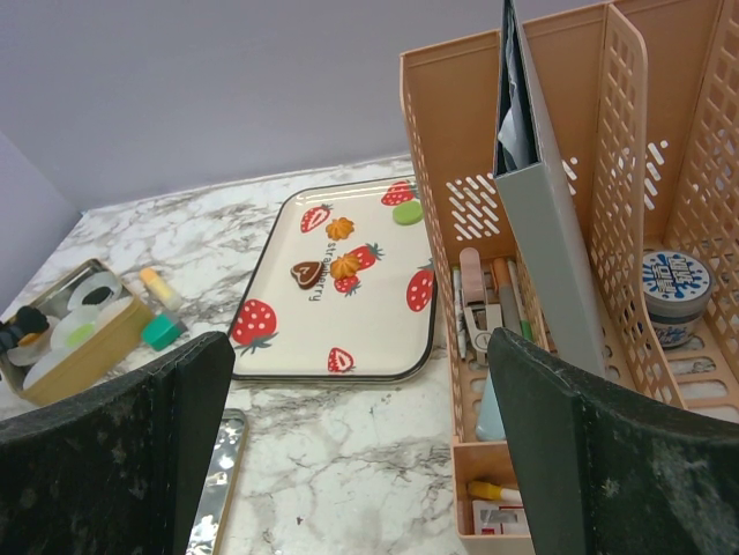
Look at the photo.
Prompt: Give the depth of the brown heart near 306,272 relative to the camera. (Unit: centimetres) Answer in a sentence.
Response: Relative to the camera, the brown heart near 306,272 sits at a depth of 62.8 cm.

Prompt: Can you tell how far the spot at pixel 372,189 is from the camera (centimetres)? Answer in a sentence.
Response: The distance between the camera and the spot at pixel 372,189 comes out to 72.2 cm.

Prompt: What's the camera depth reading for the spot at pixel 392,530 (centimetres)? Answer in a sentence.
Response: The depth of the spot at pixel 392,530 is 39.0 cm.

Prompt: Is the spot at pixel 521,119 more in the foreground than the spot at pixel 5,222? True or false?
Response: true

Prompt: Give me the range from the camera to the spot at pixel 467,527. (Unit: centimetres) Answer in a sentence.
Response: The spot at pixel 467,527 has a depth from the camera of 32.7 cm.

Prompt: Please give distance of the brown heart near 306,272 from the spot at pixel 521,119. (Unit: centimetres) Answer in a sentence.
Response: The direct distance between the brown heart near 306,272 and the spot at pixel 521,119 works out to 45.1 cm.

Prompt: What distance is the spot at pixel 655,394 from the camera at (centimetres)? Answer in a sentence.
Response: The spot at pixel 655,394 lies at roughly 36.0 cm from the camera.

Prompt: For the log: distance between the spot at pixel 372,189 and the spot at pixel 5,222 (centimetres)? Answer in a sentence.
Response: The vector from the spot at pixel 372,189 to the spot at pixel 5,222 has a length of 71.0 cm.

